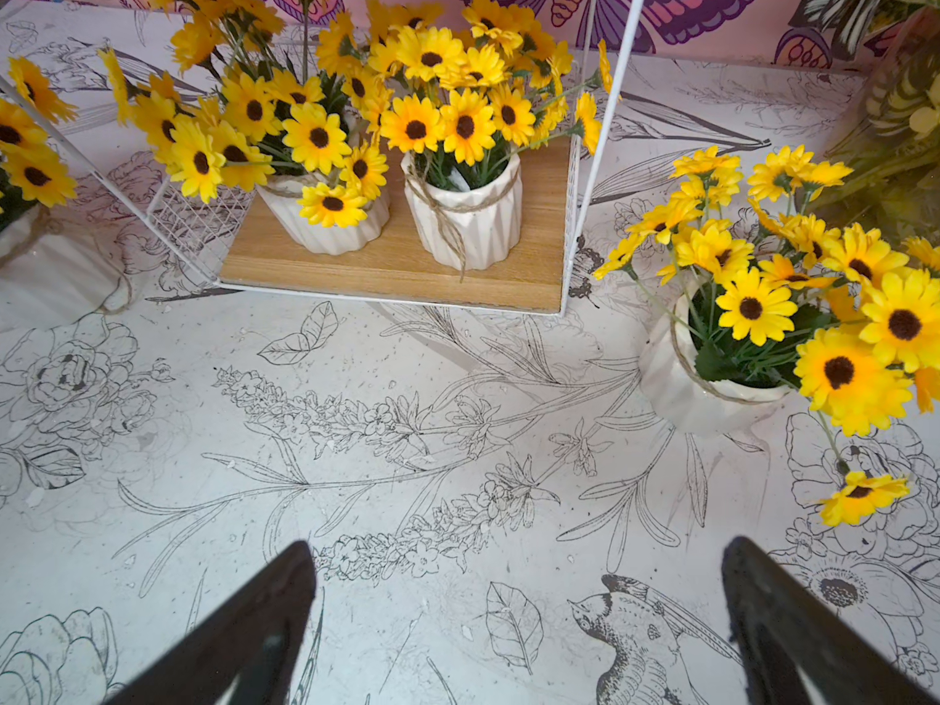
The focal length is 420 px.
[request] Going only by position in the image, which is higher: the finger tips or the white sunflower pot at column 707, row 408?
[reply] the white sunflower pot at column 707, row 408
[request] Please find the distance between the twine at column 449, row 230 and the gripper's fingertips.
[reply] 24.9 cm
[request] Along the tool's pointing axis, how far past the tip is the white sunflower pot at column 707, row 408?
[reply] 15.3 cm
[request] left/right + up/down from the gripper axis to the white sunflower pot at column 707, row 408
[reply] 11.8 cm to the right / 7.2 cm down
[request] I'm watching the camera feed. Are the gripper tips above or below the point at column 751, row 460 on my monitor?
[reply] below
